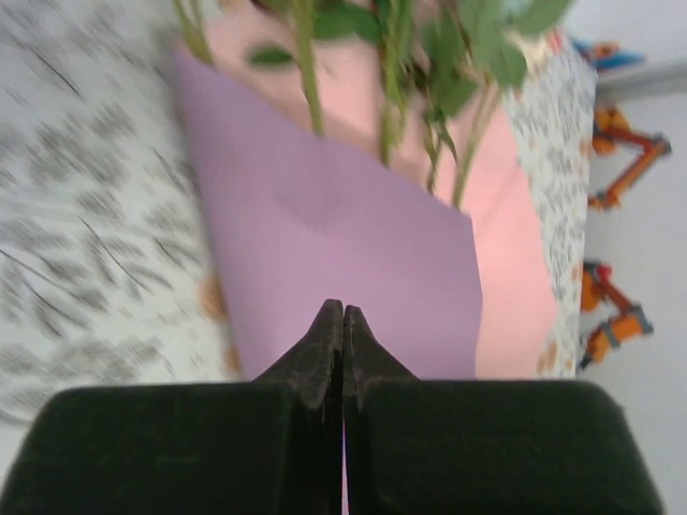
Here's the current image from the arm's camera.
[request] please estimate depth for point (602, 273)
(Unit: inches)
[reply] The camera is 29.0 in from point (602, 273).
[request] What's the z-distance of point (318, 131) from the camera? (Unit: inches)
[reply] The depth is 10.3 in.
[request] Check whether the distance from the camera to point (167, 172) is below 4.1 in. Return a boolean.
[reply] False
[request] Which is the closer of the two, point (609, 207) or point (58, 168)?
[reply] The closer one is point (58, 168).
[request] Less than 20 in from the camera: is that where point (584, 215) is? Return a boolean.
[reply] False
